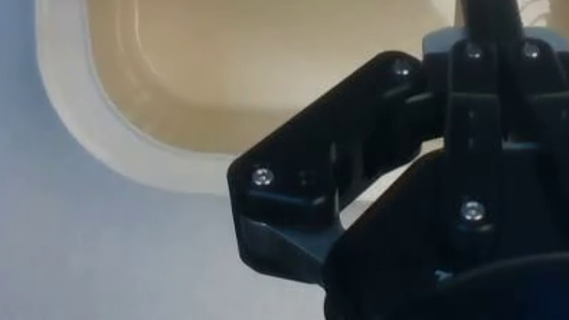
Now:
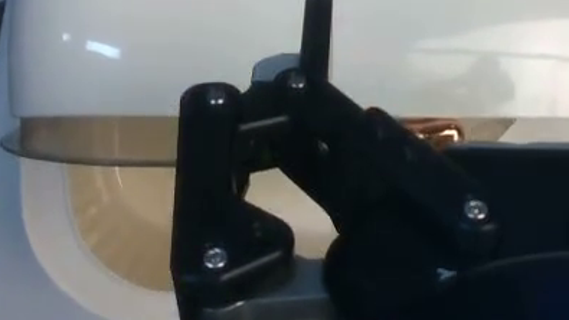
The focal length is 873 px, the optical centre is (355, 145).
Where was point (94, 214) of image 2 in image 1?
[115, 72]
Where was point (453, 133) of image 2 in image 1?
out of view
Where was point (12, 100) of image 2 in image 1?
out of view
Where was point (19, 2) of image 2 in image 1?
out of view
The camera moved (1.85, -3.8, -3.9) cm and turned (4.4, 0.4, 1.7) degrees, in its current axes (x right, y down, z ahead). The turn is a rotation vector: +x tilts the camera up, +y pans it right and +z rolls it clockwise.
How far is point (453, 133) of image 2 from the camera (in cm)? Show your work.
Match in image 1: out of view, so can't triangulate
Estimated depth ≈ 32.1 cm
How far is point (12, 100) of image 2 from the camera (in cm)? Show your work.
Match in image 1: out of view, so can't triangulate
Estimated depth ≈ 33.9 cm
